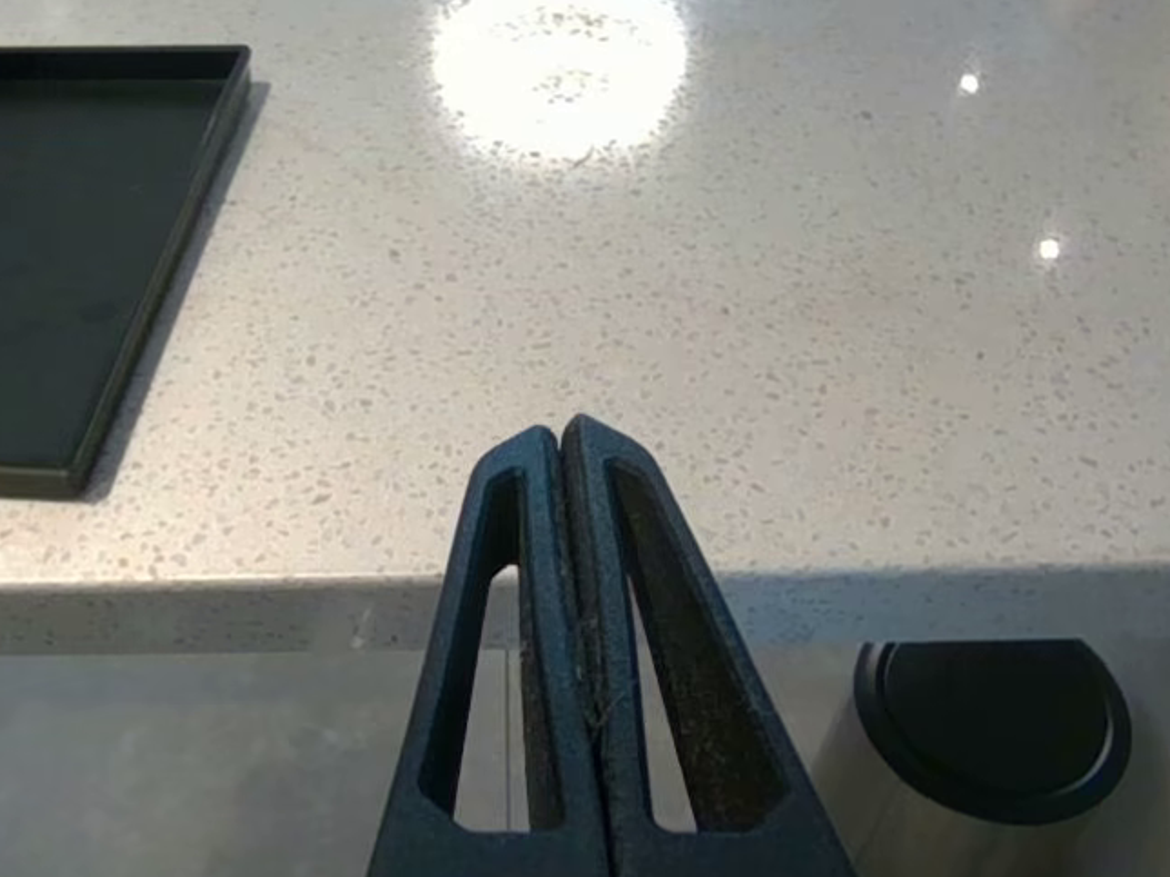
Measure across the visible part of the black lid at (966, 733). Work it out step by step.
Actual size ≈ 17.9 cm
Opposite edges: (868, 735), (1129, 730)
Apparent size = √((1129 − 868)² + (735 − 730)²) = 261 px
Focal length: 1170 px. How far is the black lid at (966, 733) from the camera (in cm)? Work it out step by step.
Depth = focal length × actual size / apparent size = 1170 × 17.9 / 261 = 80.2 cm
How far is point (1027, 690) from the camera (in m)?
0.822
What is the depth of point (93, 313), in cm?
38.7
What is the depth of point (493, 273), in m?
0.395
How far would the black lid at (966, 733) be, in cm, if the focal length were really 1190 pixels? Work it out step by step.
Depth = focal length × actual size / apparent size = 1190 × 17.9 / 261 = 81.6 cm
